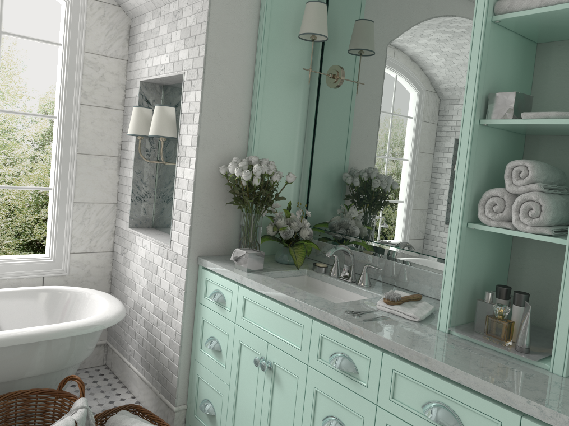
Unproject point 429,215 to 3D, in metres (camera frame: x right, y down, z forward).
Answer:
(0.76, 0.01, 2.60)

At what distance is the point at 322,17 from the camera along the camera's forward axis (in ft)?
9.58

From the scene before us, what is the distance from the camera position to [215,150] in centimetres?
301

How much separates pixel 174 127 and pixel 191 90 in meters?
0.30

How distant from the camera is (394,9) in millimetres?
2781

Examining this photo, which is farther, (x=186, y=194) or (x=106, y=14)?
(x=106, y=14)

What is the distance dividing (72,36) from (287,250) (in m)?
2.20

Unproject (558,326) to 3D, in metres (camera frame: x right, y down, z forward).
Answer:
(0.92, 0.38, 1.69)

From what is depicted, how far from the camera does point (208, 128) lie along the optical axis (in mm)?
2953

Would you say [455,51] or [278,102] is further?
[278,102]

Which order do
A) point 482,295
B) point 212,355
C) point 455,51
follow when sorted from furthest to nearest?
1. point 212,355
2. point 455,51
3. point 482,295

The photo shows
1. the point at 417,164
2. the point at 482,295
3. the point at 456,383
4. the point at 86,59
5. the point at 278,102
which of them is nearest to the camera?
the point at 456,383

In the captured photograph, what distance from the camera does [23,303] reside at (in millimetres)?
3312

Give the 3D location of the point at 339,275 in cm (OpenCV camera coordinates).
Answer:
(32, 35, 285)

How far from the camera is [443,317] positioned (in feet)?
6.68

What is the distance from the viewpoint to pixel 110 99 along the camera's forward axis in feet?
12.3

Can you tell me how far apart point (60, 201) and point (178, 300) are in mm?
1301

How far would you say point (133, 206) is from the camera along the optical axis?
3701mm

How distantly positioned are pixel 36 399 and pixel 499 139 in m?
2.57

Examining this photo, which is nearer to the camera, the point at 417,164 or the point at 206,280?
the point at 417,164

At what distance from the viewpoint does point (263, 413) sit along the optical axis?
2512 mm

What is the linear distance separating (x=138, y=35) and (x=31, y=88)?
5.29 meters

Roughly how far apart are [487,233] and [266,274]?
3.98 feet
